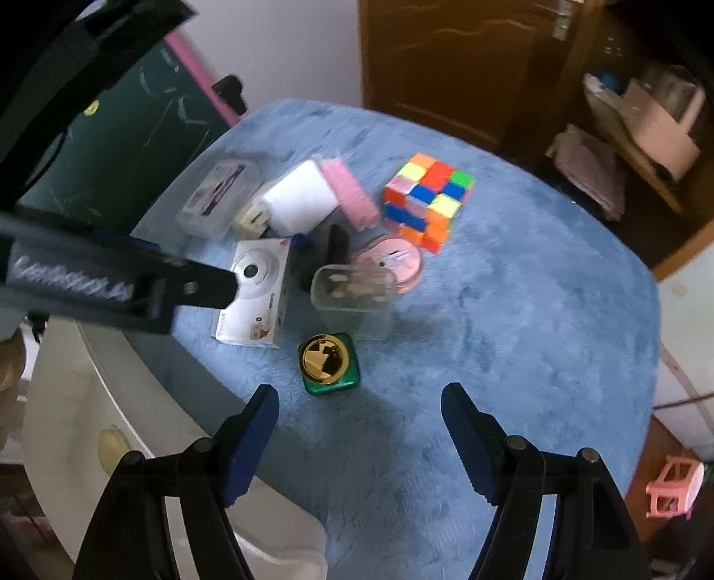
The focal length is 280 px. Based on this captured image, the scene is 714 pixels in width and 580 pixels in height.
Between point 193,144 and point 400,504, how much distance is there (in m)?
0.60

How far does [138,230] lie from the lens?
254 mm

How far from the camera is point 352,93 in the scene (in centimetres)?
98.4

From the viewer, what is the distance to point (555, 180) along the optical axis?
0.61 meters

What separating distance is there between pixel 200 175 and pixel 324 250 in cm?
23.4

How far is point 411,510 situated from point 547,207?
1.041ft

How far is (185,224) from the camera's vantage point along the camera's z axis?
0.718 feet

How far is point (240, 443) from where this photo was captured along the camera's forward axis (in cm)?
7.2

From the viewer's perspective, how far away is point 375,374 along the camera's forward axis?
19.1cm

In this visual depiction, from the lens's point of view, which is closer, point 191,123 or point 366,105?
point 191,123

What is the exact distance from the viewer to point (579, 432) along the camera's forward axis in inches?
6.42

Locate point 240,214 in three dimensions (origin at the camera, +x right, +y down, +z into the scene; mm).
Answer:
(-111, -92, 224)

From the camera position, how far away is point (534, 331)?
195mm

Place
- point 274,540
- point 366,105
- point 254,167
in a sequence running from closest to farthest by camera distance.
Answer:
point 274,540, point 254,167, point 366,105

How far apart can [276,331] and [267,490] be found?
11.4 cm

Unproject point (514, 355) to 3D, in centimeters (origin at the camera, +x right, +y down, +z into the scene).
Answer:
(11.9, 3.2, 19.0)

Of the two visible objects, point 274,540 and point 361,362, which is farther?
point 361,362

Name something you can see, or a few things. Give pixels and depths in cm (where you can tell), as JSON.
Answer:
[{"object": "pink toy stool", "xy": [674, 486]}, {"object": "gold cap", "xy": [328, 364], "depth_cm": 15.8}, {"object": "wooden cabinet", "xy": [446, 58]}, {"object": "clear cup", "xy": [353, 304]}, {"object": "mat", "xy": [536, 335], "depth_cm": 19.4}]
